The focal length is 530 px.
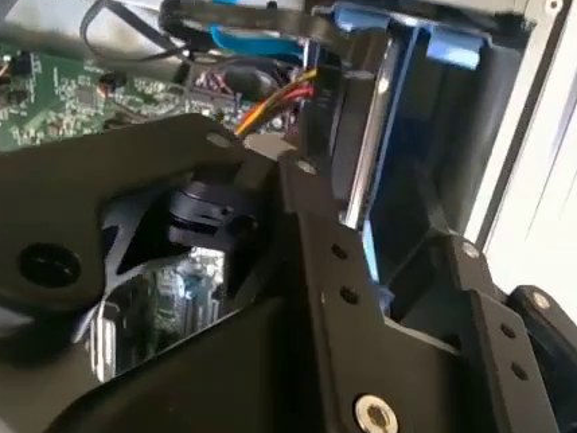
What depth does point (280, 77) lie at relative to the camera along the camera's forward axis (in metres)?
0.327

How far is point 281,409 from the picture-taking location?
6.9 centimetres

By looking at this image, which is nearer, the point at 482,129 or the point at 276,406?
the point at 276,406

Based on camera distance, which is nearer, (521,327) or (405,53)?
(521,327)

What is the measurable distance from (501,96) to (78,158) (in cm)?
13.5

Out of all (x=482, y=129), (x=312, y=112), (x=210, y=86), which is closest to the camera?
(x=312, y=112)

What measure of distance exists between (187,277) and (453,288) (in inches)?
13.09

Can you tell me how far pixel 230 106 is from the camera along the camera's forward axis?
1.109 feet

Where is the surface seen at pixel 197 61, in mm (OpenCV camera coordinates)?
(-56, -96, 328)

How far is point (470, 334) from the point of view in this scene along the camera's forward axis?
0.088 metres

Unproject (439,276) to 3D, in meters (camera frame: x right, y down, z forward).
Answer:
(0.031, 0.012, 0.109)

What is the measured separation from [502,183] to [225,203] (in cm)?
10.4

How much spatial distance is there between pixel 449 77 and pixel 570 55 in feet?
0.248

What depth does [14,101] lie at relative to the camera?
0.372m

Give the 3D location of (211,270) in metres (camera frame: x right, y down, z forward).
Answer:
(-0.056, 0.040, 0.409)

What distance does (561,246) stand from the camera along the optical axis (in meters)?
0.362

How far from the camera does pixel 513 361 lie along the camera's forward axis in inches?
3.21

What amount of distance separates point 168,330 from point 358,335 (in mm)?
397

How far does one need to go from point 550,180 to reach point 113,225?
32.6 centimetres

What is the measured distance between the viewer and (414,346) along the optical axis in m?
0.085

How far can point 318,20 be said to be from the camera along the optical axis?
0.156m

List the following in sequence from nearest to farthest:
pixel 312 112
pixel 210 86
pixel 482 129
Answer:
pixel 312 112 → pixel 482 129 → pixel 210 86

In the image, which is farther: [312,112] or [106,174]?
[312,112]
